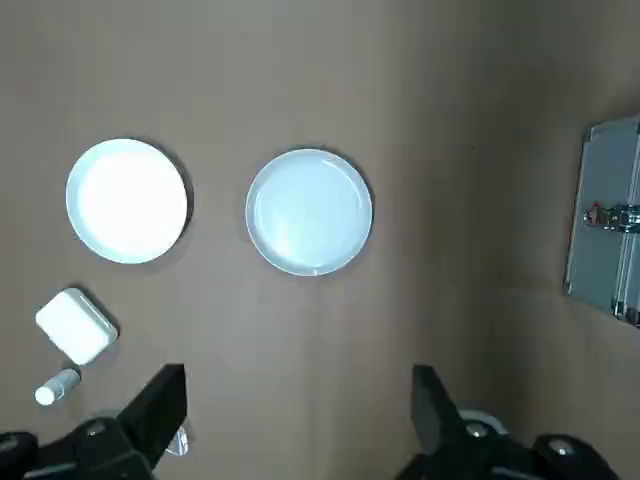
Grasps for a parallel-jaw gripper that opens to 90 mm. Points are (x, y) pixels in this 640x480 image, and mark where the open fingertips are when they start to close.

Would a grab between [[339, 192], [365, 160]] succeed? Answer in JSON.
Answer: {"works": true}

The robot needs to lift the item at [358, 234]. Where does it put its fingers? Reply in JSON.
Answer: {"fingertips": [[353, 209], [374, 206]]}

